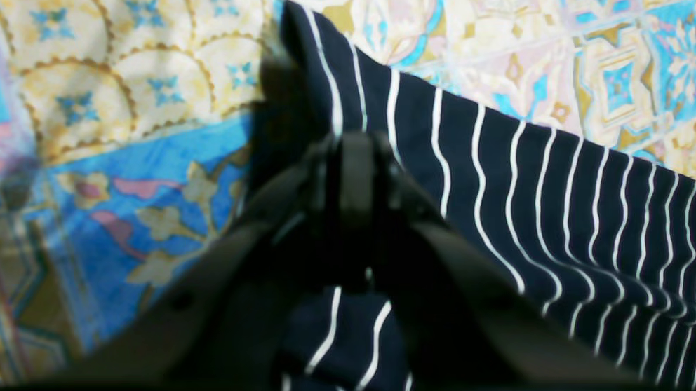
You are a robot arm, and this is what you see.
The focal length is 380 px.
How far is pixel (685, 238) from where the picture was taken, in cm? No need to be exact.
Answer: 29cm
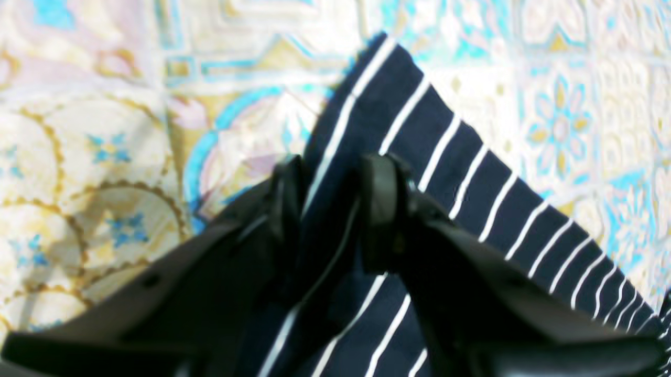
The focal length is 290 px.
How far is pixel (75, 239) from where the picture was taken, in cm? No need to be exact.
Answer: 9cm
